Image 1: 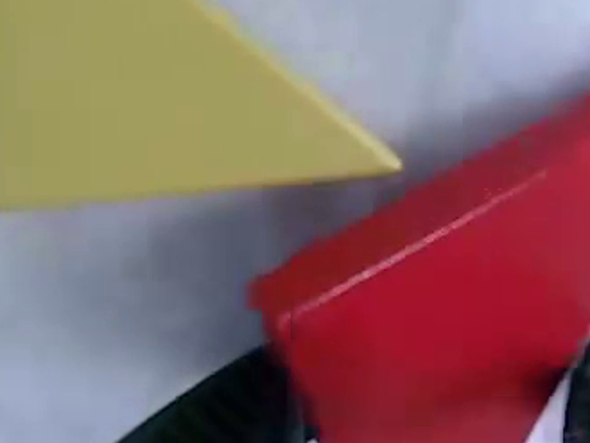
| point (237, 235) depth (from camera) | 12 centimeters |
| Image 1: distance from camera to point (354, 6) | 11 centimeters |
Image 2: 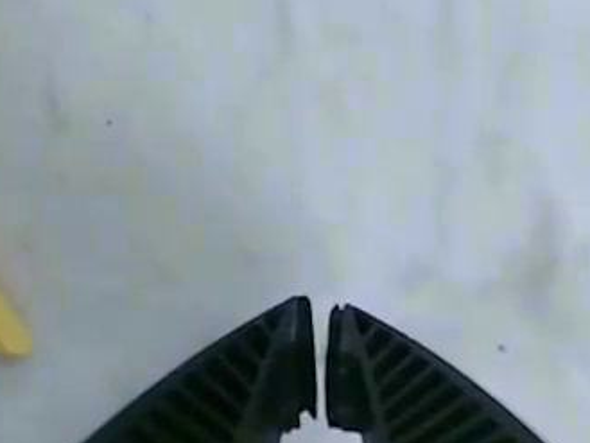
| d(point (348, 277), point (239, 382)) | 3 centimeters |
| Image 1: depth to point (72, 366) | 12 centimeters |
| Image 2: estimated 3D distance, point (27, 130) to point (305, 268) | 5 centimeters |
